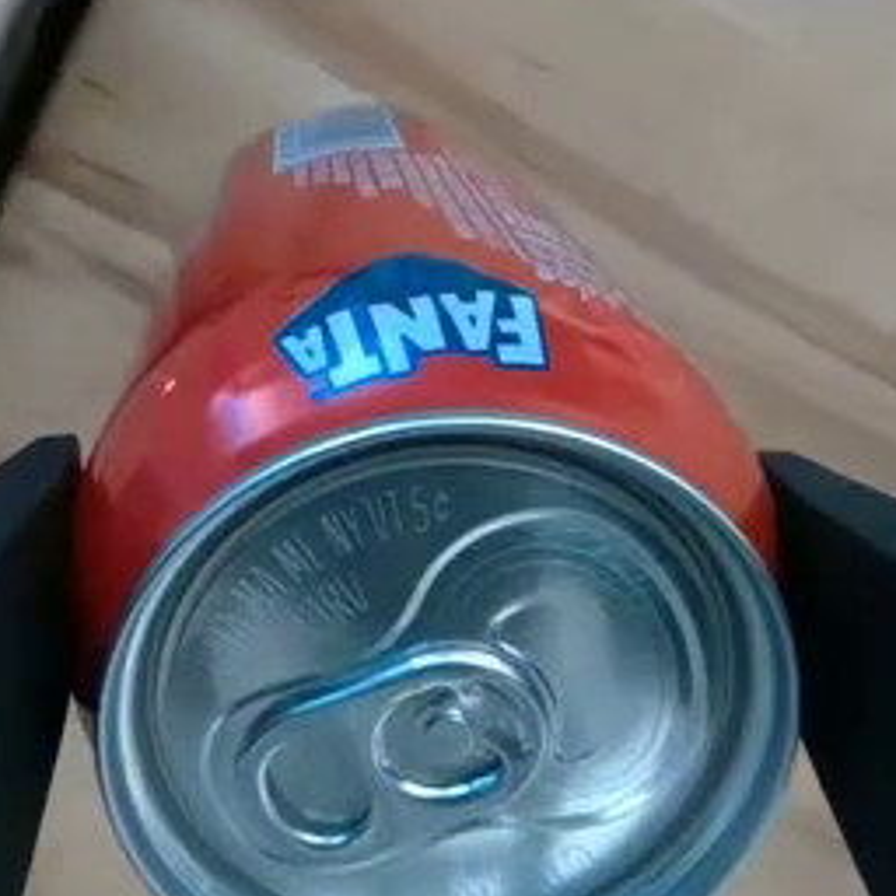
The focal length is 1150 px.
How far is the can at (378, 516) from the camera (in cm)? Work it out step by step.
Actual span ≈ 5.5 cm
Endpoints: (78, 516), (771, 516)
Span in the image = 771 - 78 = 693 px
Distance from the camera = focal length × actual span / span in the image = 1150 × 5.5 / 693 = 9.1 cm
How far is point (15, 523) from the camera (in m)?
0.09
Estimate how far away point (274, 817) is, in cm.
8.8
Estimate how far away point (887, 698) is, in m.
0.09
